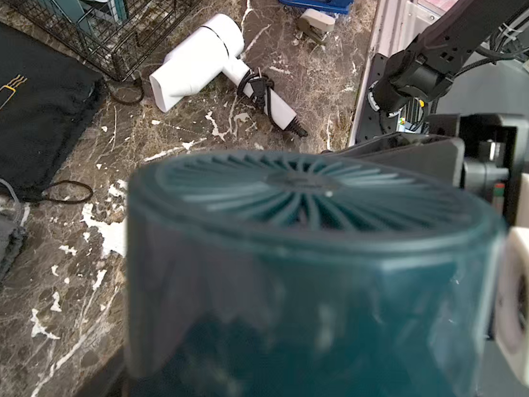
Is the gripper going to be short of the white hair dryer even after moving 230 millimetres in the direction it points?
yep

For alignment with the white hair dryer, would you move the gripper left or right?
left

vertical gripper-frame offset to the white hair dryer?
up by 9 millimetres

